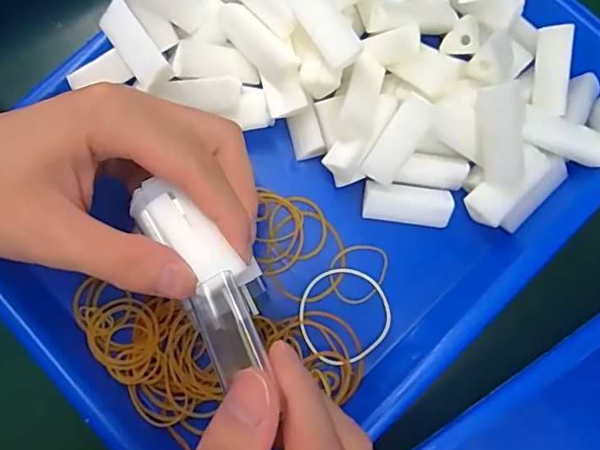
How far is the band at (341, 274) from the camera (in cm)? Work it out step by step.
Endpoints: (339, 267), (339, 365)
Physical span ≈ 5.1 cm
Apparent span = 365 - 267 = 98 px
Focal length ≈ 530 px
Depth = focal length × physical span / apparent span = 530 × 5.1 / 98 = 27.6 cm
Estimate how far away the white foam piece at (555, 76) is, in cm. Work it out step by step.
Endpoints: (556, 25), (548, 114)
Physical span ≈ 4.7 cm
Apparent span = √((556 - 548)² + (114 - 25)²) = 89 px
Depth = focal length × physical span / apparent span = 530 × 4.7 / 89 = 28.0 cm
